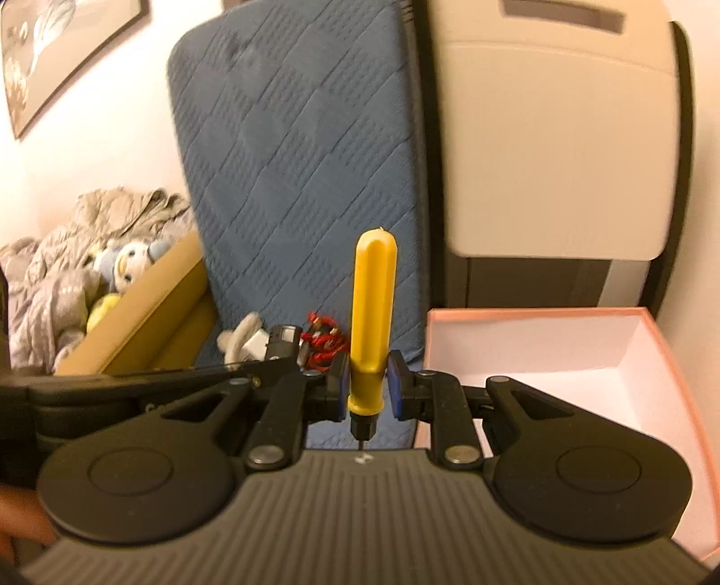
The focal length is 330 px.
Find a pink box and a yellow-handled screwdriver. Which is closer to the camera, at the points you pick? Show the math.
Pink box: at (563, 347), depth ≈ 37.1 cm
Yellow-handled screwdriver: at (372, 315), depth ≈ 11.1 cm
Comparison: 11.1 < 37.1
Closer: yellow-handled screwdriver
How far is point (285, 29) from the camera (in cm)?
30.3
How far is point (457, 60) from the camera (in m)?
0.260
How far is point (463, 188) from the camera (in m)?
0.324
